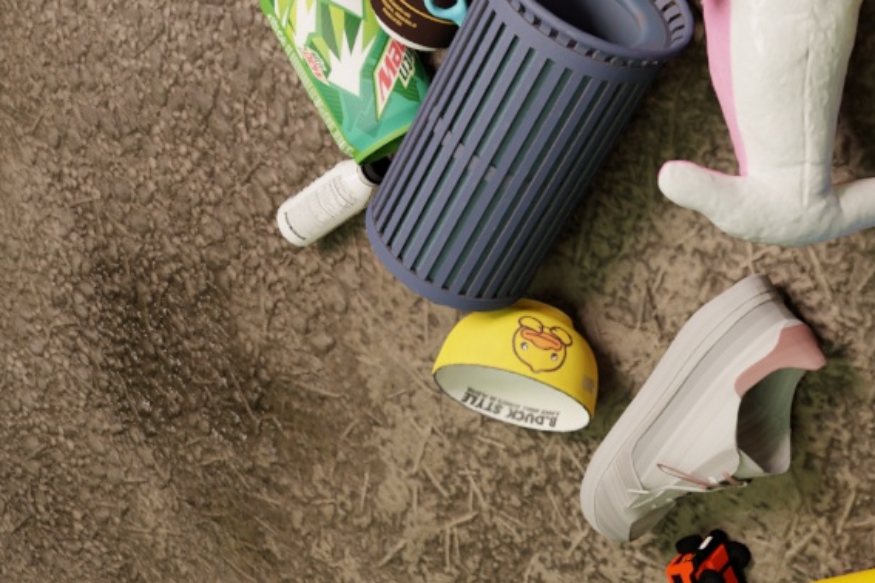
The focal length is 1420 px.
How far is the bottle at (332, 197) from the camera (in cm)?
111.2
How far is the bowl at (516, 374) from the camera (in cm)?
101.3
